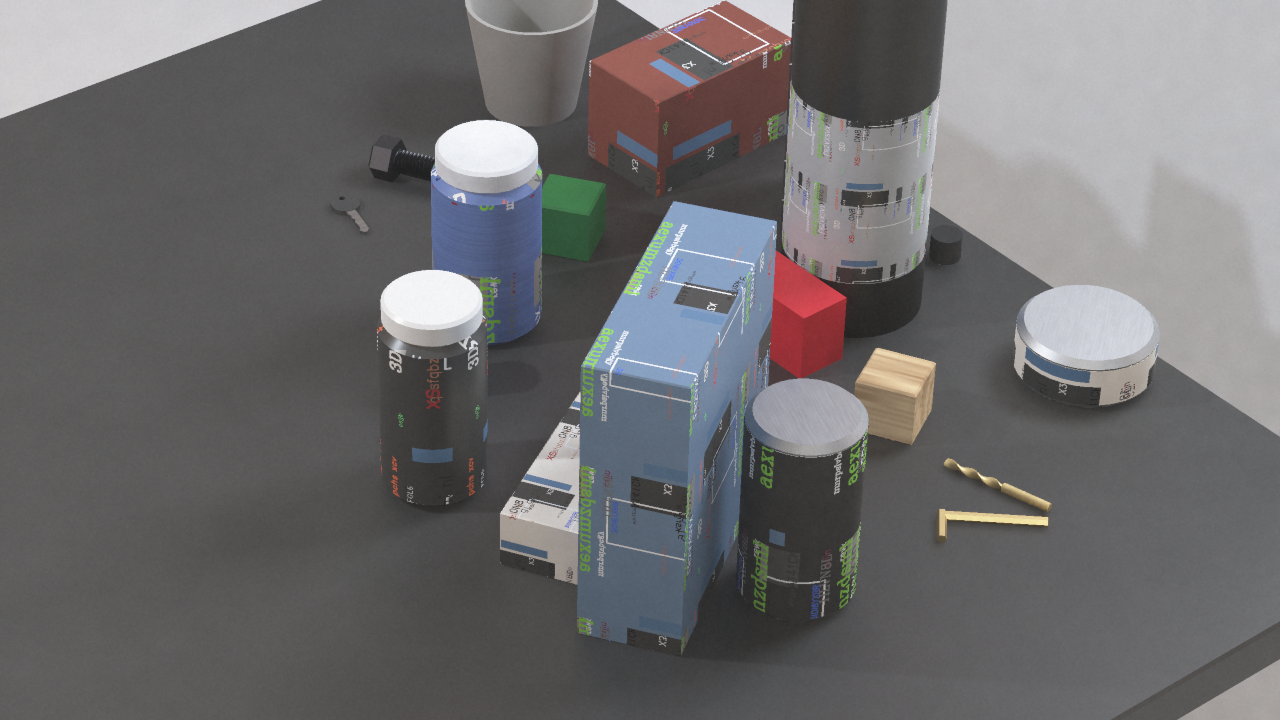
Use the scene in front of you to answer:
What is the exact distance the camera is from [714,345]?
177.6cm

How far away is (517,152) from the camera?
201.7cm

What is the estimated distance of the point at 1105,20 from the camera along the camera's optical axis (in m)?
2.557

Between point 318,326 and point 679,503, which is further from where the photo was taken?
point 318,326

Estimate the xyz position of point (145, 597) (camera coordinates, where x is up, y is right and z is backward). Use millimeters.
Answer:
(-130, -270, -1881)

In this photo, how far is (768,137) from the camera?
2.259 m

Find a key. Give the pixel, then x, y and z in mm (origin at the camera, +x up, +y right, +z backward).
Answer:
(350, 210), at (95, -183, -2183)

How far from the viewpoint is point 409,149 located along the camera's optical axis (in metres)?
2.247

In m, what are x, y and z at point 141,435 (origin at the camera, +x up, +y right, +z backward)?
(-0.044, -0.289, -1.997)

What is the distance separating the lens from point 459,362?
188.8cm

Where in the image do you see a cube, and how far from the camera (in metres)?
(896, 394), 1.987 metres

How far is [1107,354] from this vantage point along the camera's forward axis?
2.023 metres

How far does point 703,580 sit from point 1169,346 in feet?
2.826

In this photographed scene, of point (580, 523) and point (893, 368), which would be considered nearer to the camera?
point (580, 523)

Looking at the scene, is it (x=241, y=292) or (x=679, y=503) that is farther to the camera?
(x=241, y=292)

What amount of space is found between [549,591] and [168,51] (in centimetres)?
185.5

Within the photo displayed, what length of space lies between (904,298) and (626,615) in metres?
0.341

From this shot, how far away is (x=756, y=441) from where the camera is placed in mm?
1816

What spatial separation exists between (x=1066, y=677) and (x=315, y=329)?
523 millimetres
